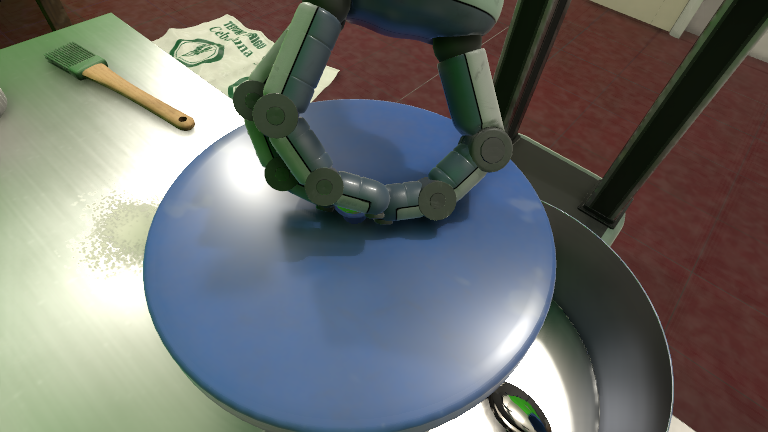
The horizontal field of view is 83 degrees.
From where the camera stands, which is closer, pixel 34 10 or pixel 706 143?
pixel 706 143

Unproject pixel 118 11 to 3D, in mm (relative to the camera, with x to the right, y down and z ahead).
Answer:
(-1265, -974, 2058)

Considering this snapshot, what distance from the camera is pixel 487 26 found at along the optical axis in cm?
18.3

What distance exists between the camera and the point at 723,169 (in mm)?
1671

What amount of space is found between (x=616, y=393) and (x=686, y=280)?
52.20 inches

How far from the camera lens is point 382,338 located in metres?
0.18

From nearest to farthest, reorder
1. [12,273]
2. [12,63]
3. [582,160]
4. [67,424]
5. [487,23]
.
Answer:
[487,23], [67,424], [12,273], [12,63], [582,160]

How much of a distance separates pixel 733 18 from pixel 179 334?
0.94 m

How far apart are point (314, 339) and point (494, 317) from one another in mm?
76

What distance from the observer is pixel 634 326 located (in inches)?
10.36

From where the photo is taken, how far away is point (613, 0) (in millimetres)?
2409

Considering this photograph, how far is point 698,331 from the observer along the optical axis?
4.034ft

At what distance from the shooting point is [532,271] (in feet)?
0.66

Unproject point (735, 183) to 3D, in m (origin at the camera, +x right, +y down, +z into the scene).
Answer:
(1.323, -0.122, 1.626)

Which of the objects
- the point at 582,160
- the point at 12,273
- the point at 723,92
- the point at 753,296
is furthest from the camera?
the point at 723,92

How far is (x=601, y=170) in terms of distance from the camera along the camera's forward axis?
161.7 centimetres

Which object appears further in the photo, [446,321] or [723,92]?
[723,92]

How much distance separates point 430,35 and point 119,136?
36.3cm

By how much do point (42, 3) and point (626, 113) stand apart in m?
2.20

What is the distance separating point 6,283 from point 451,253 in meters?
0.33

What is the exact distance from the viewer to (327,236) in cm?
20.6

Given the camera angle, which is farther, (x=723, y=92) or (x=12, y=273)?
(x=723, y=92)

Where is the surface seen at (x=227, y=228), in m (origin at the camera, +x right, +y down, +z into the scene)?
(-0.075, 0.006, 0.208)
